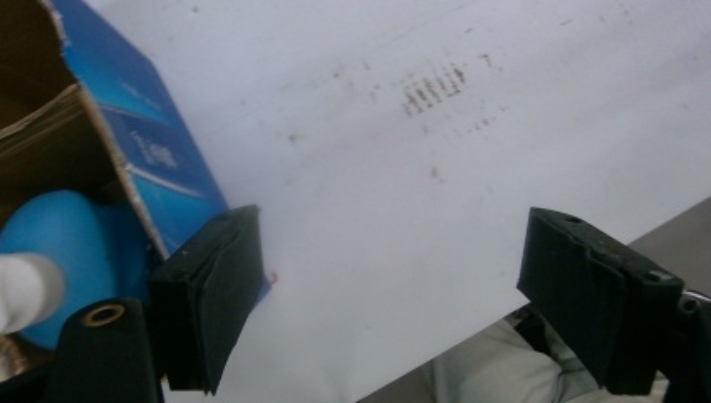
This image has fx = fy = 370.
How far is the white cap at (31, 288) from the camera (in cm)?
15.9
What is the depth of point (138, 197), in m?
0.184
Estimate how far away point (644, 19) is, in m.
0.385
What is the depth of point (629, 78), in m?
0.382
